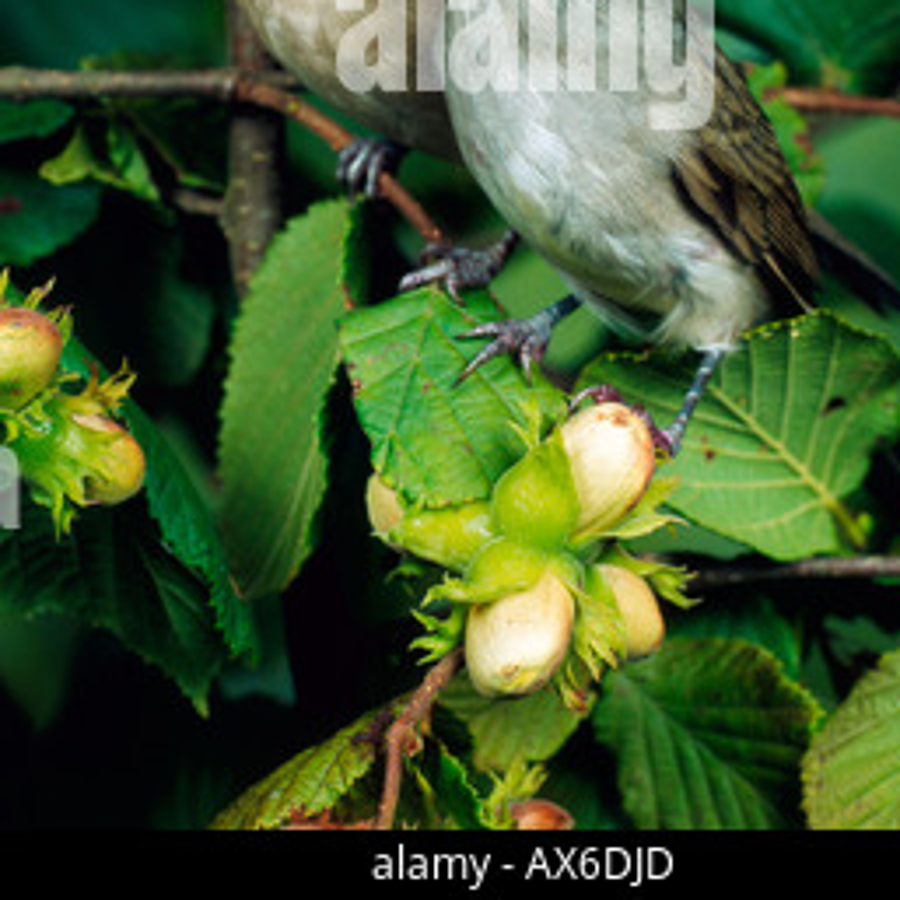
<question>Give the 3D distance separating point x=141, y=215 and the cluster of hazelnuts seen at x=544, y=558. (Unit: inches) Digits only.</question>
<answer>3.8</answer>
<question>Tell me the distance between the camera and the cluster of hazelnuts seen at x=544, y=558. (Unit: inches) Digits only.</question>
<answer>10.8</answer>
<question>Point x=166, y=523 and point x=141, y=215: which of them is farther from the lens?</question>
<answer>point x=141, y=215</answer>
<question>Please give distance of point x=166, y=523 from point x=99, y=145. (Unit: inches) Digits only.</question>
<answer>2.5</answer>
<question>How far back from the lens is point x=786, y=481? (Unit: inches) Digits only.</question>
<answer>12.5</answer>
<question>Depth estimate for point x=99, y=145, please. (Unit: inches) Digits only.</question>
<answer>13.3</answer>
